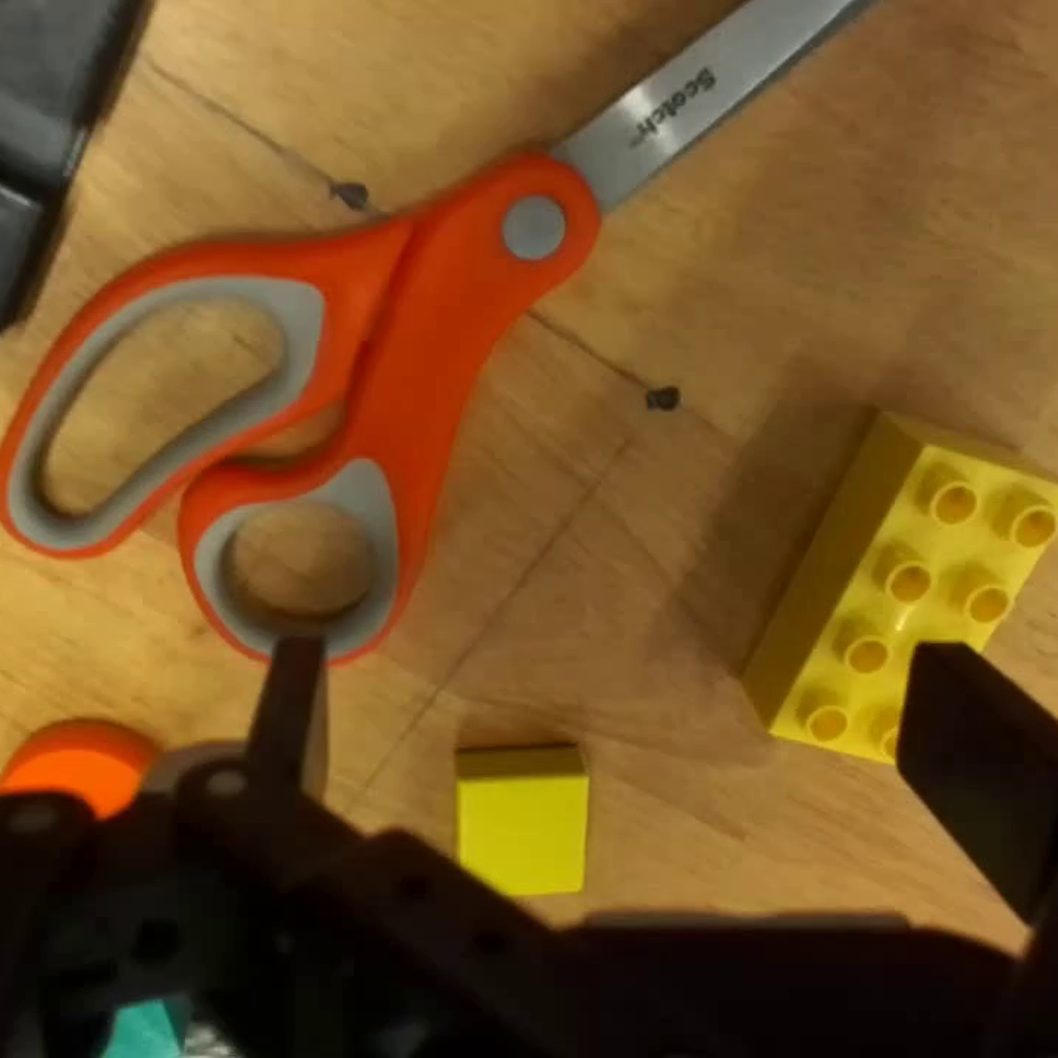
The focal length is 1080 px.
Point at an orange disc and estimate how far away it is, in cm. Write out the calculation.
Position in the image: (83, 758)
Endpoints: (19, 748), (141, 779)
Apparent size = √((141 - 19)² + (779 - 748)²) = 126 px
True size ≈ 2.6 cm
Depth = focal length · true size / apparent size = 1080 · 2.6 / 126 = 22.3 cm
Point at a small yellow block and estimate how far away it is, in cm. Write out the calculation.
Position in the image: (520, 783)
Endpoints: (457, 820), (587, 820)
Apparent size = 587 - 457 = 130 px
True size ≈ 2.8 cm
Depth = focal length · true size / apparent size = 1080 · 2.8 / 130 = 23.3 cm
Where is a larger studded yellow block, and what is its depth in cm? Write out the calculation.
Position in the image: (945, 516)
Endpoints: (815, 744), (984, 444)
Apparent size = √((984 - 815)² + (744 - 444)²) = 344 px
True size ≈ 6.4 cm
Depth = focal length · true size / apparent size = 1080 · 6.4 / 344 = 20.1 cm
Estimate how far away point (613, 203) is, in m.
0.181
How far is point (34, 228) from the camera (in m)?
0.178
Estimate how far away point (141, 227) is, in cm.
18.7
